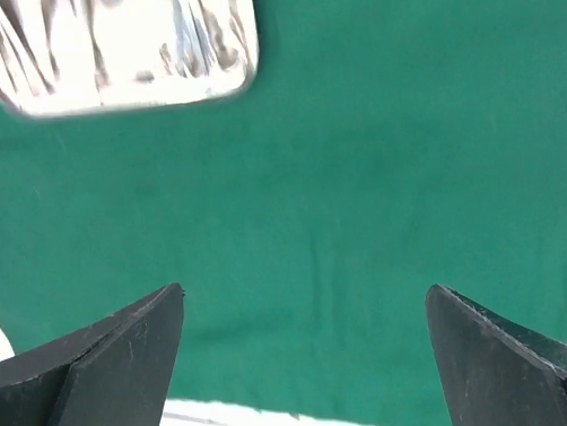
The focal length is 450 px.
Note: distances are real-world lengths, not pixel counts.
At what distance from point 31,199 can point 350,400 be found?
1.158ft

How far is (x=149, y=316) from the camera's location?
0.386 ft

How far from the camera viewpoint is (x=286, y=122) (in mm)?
307

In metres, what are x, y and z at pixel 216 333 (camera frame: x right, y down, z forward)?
(-0.063, 0.113, 0.413)

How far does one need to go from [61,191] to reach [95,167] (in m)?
0.053

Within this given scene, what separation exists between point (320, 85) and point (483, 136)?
10.7 centimetres

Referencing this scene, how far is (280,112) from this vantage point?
0.306 metres

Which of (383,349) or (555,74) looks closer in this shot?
(555,74)

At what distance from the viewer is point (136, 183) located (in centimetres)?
37.8

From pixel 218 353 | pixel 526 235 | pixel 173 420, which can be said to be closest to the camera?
pixel 526 235

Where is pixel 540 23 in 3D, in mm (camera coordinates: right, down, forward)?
(137, -101, 233)

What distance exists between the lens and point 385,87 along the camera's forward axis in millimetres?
275

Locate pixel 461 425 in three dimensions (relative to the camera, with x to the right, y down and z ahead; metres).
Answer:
(0.046, 0.055, 0.109)

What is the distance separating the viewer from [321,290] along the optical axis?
352 millimetres

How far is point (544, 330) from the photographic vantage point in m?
0.295

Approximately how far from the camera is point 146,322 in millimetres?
115

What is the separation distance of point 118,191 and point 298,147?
0.565ft

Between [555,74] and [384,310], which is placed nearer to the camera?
[555,74]

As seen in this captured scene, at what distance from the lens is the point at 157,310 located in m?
0.124

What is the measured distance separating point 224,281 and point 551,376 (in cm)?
33.2

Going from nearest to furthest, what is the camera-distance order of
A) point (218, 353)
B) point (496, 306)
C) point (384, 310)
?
point (496, 306), point (384, 310), point (218, 353)

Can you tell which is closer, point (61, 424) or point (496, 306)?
point (61, 424)

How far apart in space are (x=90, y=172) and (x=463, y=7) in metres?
0.313
